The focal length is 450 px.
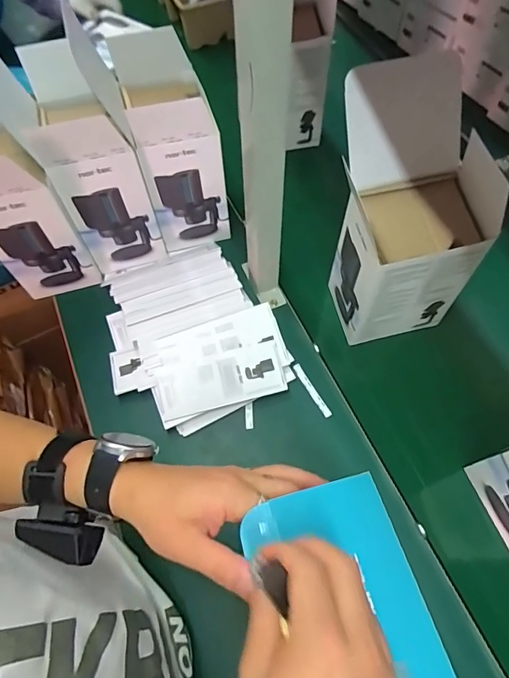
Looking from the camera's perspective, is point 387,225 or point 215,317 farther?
point 215,317

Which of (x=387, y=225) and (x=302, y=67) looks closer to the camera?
(x=387, y=225)

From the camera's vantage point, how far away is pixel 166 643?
1.522ft

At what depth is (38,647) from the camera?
0.32 meters

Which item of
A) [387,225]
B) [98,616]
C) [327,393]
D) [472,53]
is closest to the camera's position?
[98,616]

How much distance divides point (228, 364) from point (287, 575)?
0.41 m

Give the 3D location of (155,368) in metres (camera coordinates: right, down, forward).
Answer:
(-0.145, 0.039, 0.669)

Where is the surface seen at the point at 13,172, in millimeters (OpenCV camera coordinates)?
(-276, -192, 503)

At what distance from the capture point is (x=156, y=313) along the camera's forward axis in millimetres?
680

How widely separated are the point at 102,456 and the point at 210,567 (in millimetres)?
114

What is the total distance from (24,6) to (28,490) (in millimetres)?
1155

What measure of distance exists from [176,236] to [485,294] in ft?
2.11

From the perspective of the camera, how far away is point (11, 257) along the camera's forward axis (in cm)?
63.8

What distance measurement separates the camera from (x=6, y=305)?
98.4 centimetres

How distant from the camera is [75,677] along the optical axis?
33.2 centimetres

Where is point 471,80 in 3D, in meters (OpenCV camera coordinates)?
(0.457, -0.547, 0.896)

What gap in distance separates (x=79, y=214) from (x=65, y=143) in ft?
0.41

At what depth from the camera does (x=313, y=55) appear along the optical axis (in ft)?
2.27

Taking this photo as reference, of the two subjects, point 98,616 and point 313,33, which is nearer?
point 98,616

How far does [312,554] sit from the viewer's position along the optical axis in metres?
0.29

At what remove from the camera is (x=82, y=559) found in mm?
371

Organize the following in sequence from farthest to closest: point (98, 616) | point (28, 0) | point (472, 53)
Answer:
point (28, 0) > point (472, 53) > point (98, 616)

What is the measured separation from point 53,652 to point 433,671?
10.33 inches
